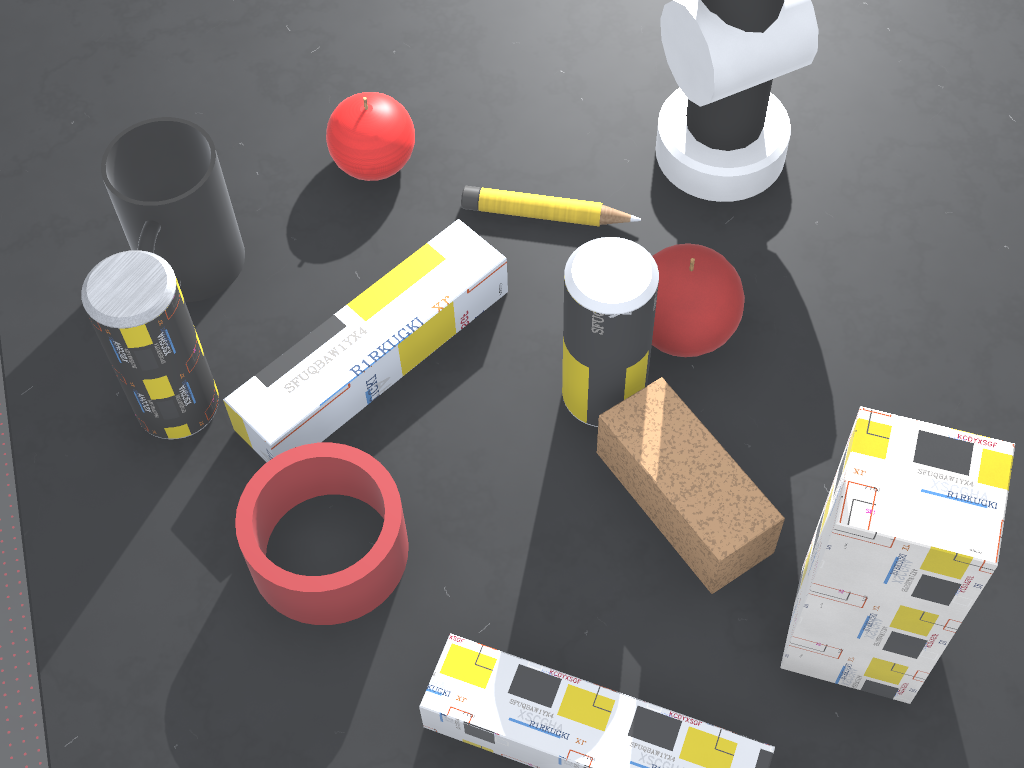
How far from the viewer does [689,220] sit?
3.275 ft

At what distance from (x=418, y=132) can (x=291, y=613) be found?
378 mm

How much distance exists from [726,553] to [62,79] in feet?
2.015

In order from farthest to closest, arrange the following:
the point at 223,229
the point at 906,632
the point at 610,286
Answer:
the point at 223,229 → the point at 610,286 → the point at 906,632

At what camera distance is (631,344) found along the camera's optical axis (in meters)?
0.834

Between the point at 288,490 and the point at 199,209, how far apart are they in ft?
0.606

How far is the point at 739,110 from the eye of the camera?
95.1 cm

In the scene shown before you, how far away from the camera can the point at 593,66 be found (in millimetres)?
1075

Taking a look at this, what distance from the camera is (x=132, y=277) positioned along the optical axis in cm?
81.7

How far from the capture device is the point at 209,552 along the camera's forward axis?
0.875 meters

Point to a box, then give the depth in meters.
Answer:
(688, 485), 0.838 meters

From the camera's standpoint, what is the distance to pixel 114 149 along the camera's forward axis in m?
0.912

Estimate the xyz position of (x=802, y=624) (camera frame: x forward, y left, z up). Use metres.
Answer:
(0.771, -0.154, -0.127)

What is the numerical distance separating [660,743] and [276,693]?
0.220 meters

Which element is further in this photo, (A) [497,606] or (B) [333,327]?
(B) [333,327]

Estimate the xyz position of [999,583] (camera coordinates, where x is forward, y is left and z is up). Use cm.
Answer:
(85.4, -28.6, -11.7)

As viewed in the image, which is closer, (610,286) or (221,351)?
(610,286)

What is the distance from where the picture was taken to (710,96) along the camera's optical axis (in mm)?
913
